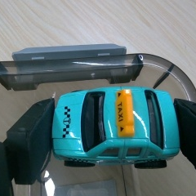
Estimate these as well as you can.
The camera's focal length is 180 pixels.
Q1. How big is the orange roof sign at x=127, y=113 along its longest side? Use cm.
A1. 2.0 cm

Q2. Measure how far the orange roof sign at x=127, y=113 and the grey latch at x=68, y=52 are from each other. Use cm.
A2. 8.4 cm

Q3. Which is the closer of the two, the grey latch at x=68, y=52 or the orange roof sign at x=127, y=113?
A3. The orange roof sign

